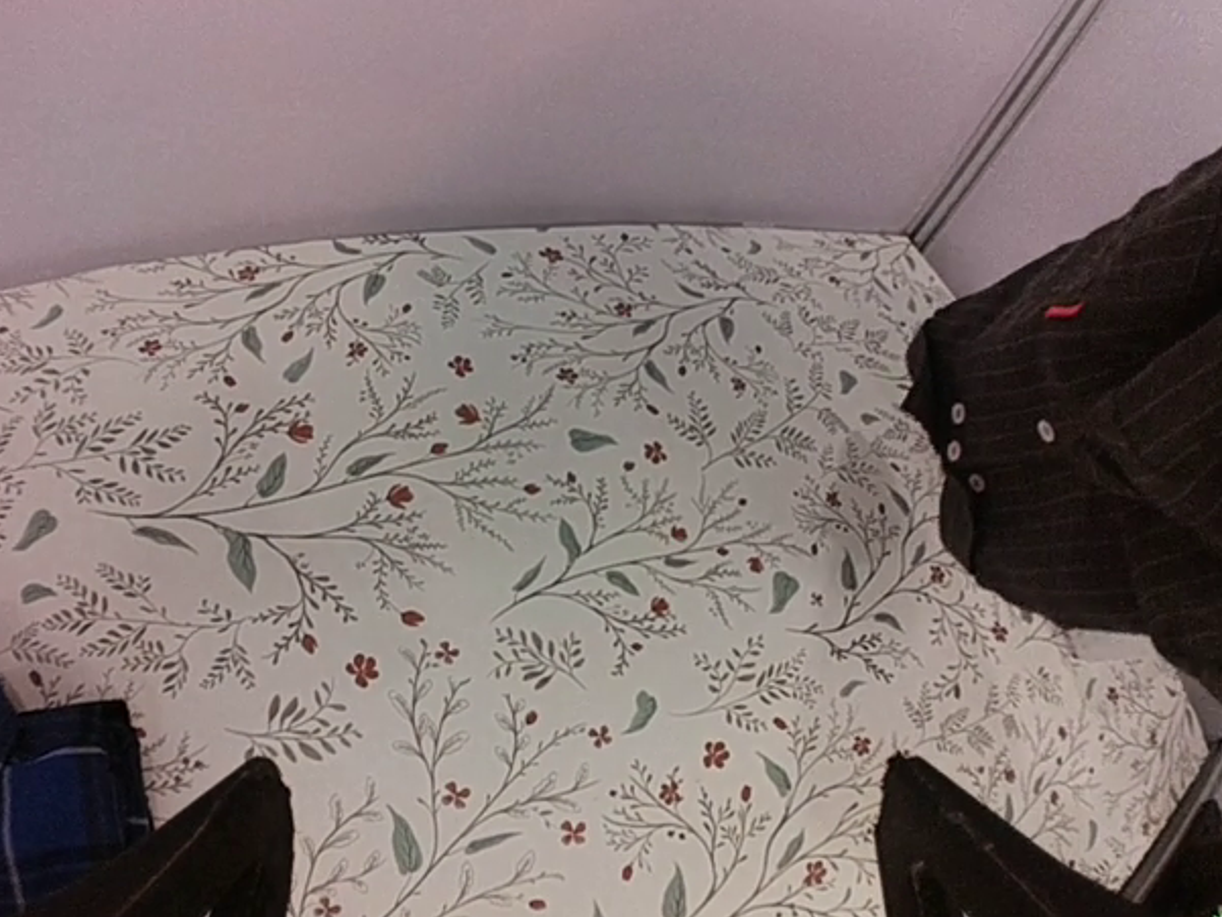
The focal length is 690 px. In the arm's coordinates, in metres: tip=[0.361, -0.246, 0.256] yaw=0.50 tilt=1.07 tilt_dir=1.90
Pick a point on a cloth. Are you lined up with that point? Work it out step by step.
Cloth: pixel (41, 787)
Where the gripper would land if it went straight down: (429, 845)
Gap right in the image ~ -0.171 m
Gap up in the image ~ -0.009 m, after correcting for the viewing angle (in raw pixels, the point is above the landing spot)
Image right, in the arm's axes = (cos(yaw), sin(yaw)) = (cos(0.50), sin(0.50)) = (0.878, 0.479)
Image up, in the arm's axes = (-sin(yaw), cos(yaw)) = (-0.479, 0.878)
Move = gap right * image right + gap up * image up = -0.171 * (0.878, 0.479) + (-0.009) * (-0.479, 0.878) = (-0.146, -0.090) m
Target = tip + move = (0.361, -0.246) + (-0.146, -0.090) = (0.215, -0.336) m
Distance to move = sqrt((-0.146)**2 + (-0.090)**2) = 0.172 m
Lined up (within 0.02 m)? 0.172 >= 0.02, so no
